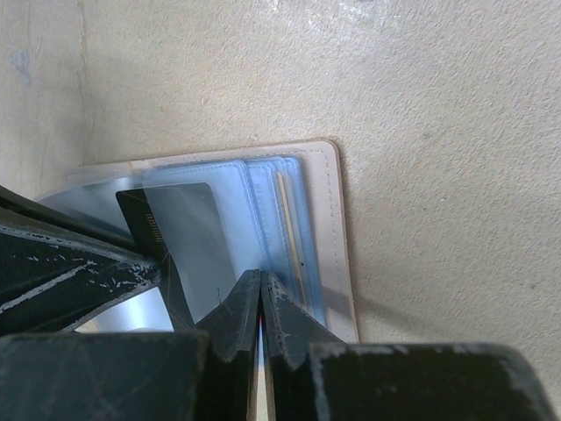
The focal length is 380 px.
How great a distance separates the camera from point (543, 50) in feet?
0.324

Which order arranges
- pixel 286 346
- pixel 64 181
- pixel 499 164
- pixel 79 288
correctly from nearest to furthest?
pixel 286 346 → pixel 499 164 → pixel 79 288 → pixel 64 181

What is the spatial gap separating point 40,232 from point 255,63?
103 millimetres

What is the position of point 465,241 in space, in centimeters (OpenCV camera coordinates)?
(5.9, 1.0, 12.3)

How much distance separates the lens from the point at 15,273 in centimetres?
14.2

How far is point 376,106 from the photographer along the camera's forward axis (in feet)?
0.401

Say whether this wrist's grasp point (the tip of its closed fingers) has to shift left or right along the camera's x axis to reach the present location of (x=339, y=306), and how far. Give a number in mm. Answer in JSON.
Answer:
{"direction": "right", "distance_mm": 30}

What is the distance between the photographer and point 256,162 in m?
0.145

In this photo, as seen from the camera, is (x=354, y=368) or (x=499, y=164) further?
(x=499, y=164)

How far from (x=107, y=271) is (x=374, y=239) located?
11.4 cm

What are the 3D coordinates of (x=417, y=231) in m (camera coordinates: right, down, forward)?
(0.046, 0.007, 0.129)

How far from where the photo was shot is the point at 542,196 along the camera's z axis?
0.109 m

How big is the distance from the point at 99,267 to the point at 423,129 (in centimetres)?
13.9

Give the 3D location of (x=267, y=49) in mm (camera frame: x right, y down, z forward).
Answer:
(-5, -56, 133)

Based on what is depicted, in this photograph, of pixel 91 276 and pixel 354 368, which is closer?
pixel 354 368

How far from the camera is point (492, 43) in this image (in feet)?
0.338

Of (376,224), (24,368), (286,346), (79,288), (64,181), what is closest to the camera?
(24,368)

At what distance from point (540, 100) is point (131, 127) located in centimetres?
15.7

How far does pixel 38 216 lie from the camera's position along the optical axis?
0.501 ft

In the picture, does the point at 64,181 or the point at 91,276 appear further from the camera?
the point at 64,181

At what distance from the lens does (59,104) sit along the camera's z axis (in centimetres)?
19.5

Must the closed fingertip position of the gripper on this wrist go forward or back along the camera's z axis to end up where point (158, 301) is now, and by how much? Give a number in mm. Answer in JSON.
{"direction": "forward", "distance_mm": 48}

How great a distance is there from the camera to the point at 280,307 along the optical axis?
3.97 inches

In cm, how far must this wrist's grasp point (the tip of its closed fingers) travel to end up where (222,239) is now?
2.7

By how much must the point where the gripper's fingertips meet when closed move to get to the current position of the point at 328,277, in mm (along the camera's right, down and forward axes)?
(26, -2, 2)

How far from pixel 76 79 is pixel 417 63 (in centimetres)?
15.8
